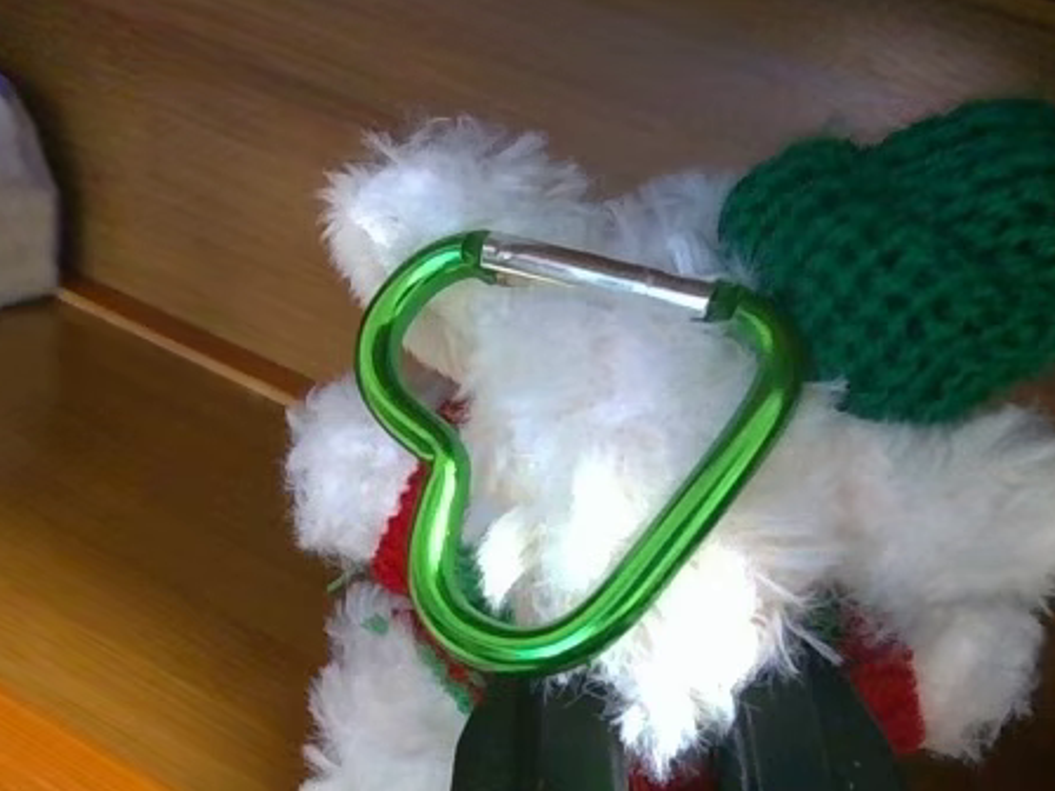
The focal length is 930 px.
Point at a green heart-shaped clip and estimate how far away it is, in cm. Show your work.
Location: (488, 643)
Endpoints: (515, 671), (601, 256)
Apparent size = √((601 − 515)² + (671 − 256)²) = 424 px
Actual size ≈ 4.0 cm
Distance from the camera = focal length × actual size / apparent size = 930 × 4.0 / 424 = 8.8 cm
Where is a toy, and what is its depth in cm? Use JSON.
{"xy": [919, 512], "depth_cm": 8.7}
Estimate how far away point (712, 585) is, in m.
0.079
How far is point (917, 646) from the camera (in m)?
0.095
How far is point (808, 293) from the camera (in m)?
0.084
